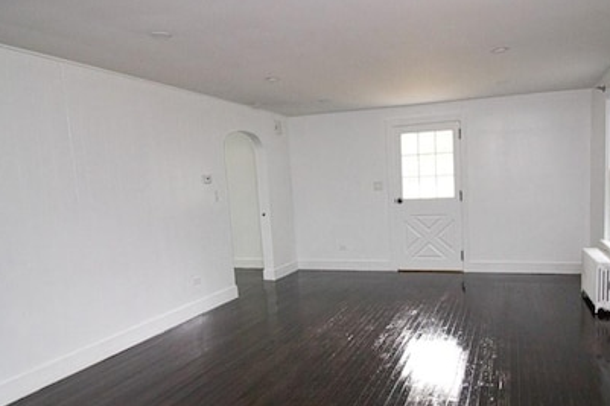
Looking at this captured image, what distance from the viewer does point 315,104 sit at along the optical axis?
22.1ft

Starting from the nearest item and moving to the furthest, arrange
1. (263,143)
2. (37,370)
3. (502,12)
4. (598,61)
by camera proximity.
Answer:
1. (502,12)
2. (37,370)
3. (598,61)
4. (263,143)

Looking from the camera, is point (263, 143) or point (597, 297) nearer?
point (597, 297)

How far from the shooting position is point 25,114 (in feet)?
12.9

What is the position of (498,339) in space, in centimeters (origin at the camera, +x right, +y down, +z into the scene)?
(171, 121, 400)

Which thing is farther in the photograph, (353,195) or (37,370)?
(353,195)

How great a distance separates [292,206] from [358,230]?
3.90 ft

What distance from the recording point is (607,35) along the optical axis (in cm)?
377

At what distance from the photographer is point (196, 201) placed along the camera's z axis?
575 cm

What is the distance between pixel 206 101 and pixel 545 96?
447cm

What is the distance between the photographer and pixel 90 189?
14.5 ft

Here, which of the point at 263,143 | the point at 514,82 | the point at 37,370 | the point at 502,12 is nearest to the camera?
the point at 502,12

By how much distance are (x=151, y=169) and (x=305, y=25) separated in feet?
8.11

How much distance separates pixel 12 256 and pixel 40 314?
0.49m

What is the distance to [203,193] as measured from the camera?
5858 millimetres

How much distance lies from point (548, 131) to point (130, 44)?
17.4 feet

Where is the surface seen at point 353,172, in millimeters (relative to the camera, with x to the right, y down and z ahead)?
(800, -469, 7706)

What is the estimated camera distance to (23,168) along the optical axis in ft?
12.8

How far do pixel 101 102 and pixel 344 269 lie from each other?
14.8ft

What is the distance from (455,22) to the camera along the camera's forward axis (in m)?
3.37

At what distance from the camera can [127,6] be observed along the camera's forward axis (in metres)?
3.08

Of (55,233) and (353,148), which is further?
(353,148)

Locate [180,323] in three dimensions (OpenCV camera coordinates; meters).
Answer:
(-1.33, 1.32, 5.30)
